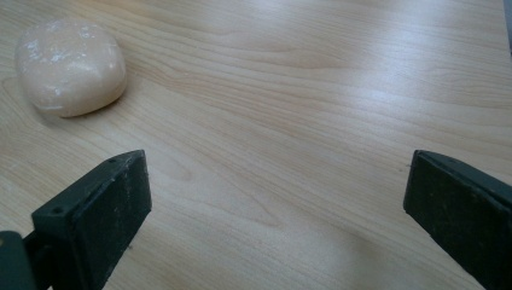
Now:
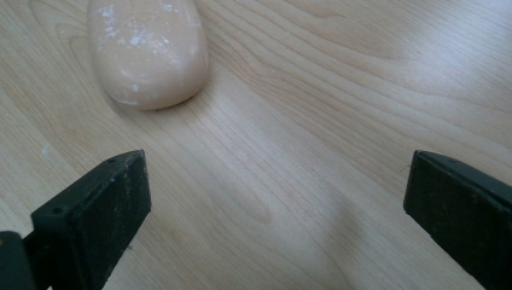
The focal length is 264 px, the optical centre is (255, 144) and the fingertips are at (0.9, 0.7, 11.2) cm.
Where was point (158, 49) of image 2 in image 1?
[77, 61]
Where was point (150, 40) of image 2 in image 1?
[69, 56]
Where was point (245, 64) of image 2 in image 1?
[162, 74]
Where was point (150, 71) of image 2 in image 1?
[70, 77]
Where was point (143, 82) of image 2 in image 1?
[64, 86]
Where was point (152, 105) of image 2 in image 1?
[77, 108]
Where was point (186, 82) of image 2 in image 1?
[105, 83]
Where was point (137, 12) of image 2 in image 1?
[58, 41]
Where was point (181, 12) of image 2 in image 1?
[98, 37]
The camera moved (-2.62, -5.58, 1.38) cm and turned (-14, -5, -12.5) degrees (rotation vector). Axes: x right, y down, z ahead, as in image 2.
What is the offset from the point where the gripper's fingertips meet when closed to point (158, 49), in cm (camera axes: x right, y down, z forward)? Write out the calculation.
Same point in image 1: (77, 61)
Lens distortion: small
Corrected for the turn = (77, 61) rotated by (14, 5, 12.5) degrees = (119, -49)
Shift in y = -49 − 49 = -98 px
Pixels from centre = -49 − 144 = -193 px
Depth = (focal length × move down − pixels from centre × move ahead) ÷ shift = (264 × (-5.58) − (-193) × 1.38) ÷ (-98) = (-1473.12 − (-266.34)) ÷ (-98) = -1206.78 ÷ (-98) = 12.3 cm
Right of the camera = (x − centre x) × depth ÷ focal length = (158 − 255) × 12.3 ÷ 264 = -4.5 cm
Down from the camera = (y − centre y) × depth ÷ focal length = (49 − 144) × 12.3 ÷ 264 = -4.4 cm
Offset = (right, down, depth) − fingertips = (-4.5, -4.4, 12.3) − (0.9, 0.7, 11.2) = (-5.4, -5.1, 1.1) cm
Between the fingers? no
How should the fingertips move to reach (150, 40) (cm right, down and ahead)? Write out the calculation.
Same point in image 1: (69, 56)
Lens distortion: small
Corrected for the turn = (69, 56) rotated by (14, 5, 12.5) degrees = (111, -57)
Shift in y = -57 − 40 = -97 px
Pixels from centre = -57 − 144 = -201 px
Depth = (focal length × move down − pixels from centre × move ahead) ÷ shift = (264 × (-5.58) − (-201) × 1.38) ÷ (-97) = (-1473.12 − (-277.38)) ÷ (-97) = -1195.74 ÷ (-97) = 12.3 cm
Right of the camera = (x − centre x) × depth ÷ focal length = (150 − 255) × 12.3 ÷ 264 = -4.9 cm
Down from the camera = (y − centre y) × depth ÷ focal length = (40 − 144) × 12.3 ÷ 264 = -4.8 cm
Offset = (right, down, depth) − fingertips = (-4.9, -4.8, 12.3) − (0.9, 0.7, 11.2) = (-5.8, -5.5, 1.1) cm
Between the fingers? no
